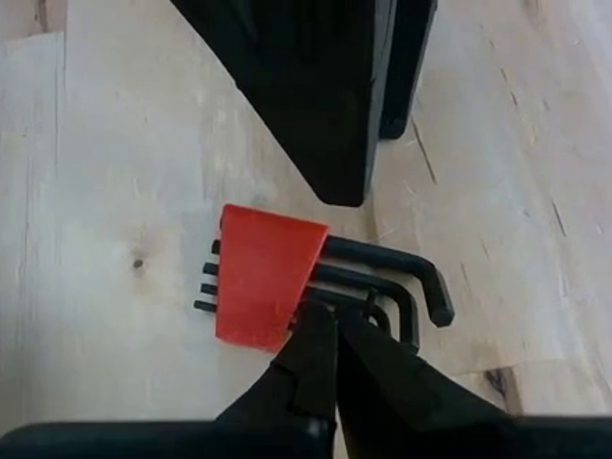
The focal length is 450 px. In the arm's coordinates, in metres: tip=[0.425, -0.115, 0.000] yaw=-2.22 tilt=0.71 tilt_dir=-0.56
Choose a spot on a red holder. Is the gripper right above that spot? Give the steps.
Red holder: at (267, 276)
Where the gripper would land: (336, 334)
Offset right in the picture ≈ -0.018 m
Offset up in the picture ≈ 0.016 m
Picture right, in the arm's axes = (cos(yaw), sin(yaw)) = (cos(-2.22), sin(-2.22)) = (-0.605, -0.797)
Picture up, in the arm's axes = (-sin(yaw), cos(yaw)) = (0.797, -0.605)
Move = offset right * picture right + offset up * picture up = -0.018 * (-0.605, -0.797) + 0.016 * (0.797, -0.605) = (0.024, 0.005) m
New position = tip + move = (0.425, -0.115) + (0.024, 0.005) = (0.449, -0.110) m
Length of the move = sqrt(0.024^2 + 0.005^2) = 0.025 m
Lined up (within 0.02 m)? 0.025 >= 0.02, so no
